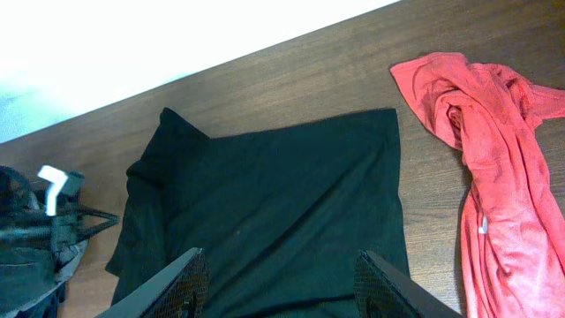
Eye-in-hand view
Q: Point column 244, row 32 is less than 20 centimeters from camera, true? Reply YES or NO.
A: NO
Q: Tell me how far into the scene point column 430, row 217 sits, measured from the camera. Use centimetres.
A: 43.4 centimeters
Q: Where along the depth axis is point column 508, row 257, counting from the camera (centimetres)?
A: 37.0 centimeters
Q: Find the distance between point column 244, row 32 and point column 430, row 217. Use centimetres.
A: 48.6 centimeters
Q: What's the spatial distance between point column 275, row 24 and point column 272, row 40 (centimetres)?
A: 4.3 centimeters
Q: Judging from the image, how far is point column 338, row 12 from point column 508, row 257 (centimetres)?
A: 50.2 centimeters
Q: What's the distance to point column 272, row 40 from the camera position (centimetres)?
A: 61.8 centimeters
